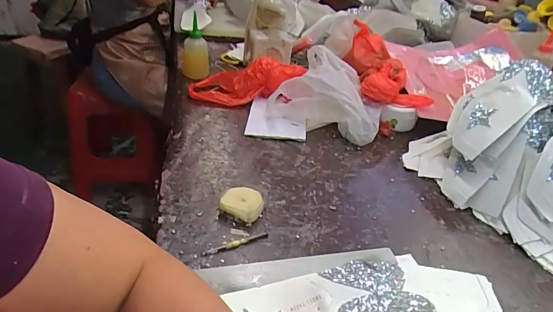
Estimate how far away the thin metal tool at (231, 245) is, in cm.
51.0
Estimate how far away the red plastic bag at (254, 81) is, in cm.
88.6
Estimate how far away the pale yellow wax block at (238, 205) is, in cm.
56.6
